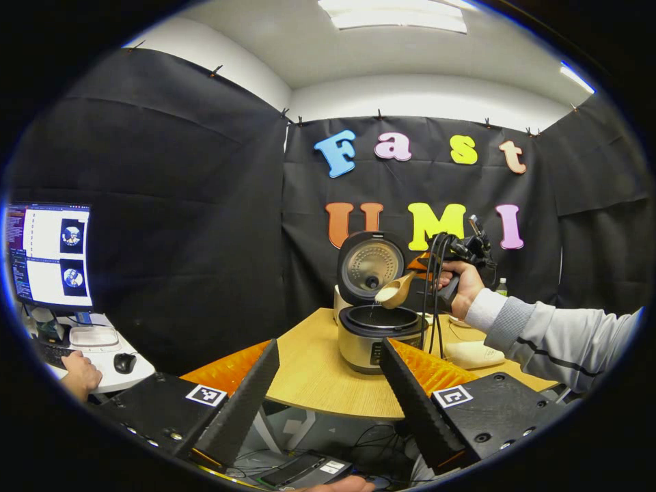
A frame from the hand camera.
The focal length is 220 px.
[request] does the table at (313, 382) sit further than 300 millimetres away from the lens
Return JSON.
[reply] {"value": true}
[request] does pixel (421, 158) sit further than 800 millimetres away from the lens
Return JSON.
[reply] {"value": true}
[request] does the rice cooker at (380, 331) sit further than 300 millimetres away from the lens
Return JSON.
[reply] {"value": true}
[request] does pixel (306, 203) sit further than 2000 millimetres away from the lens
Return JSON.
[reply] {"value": false}
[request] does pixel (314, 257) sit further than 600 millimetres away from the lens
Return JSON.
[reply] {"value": true}
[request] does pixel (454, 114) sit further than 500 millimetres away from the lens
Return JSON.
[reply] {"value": true}
